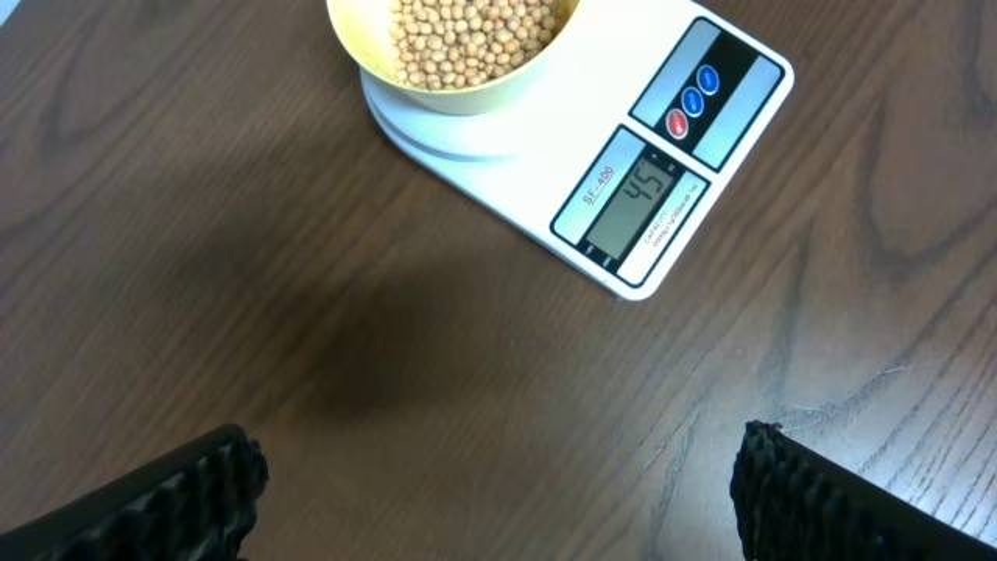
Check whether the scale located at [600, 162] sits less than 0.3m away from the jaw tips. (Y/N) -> Y
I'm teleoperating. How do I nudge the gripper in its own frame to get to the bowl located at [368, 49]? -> 0.062m left, then 0.066m up, then 0.189m forward
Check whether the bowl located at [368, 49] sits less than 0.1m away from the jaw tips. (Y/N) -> N
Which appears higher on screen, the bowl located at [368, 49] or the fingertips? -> the bowl located at [368, 49]
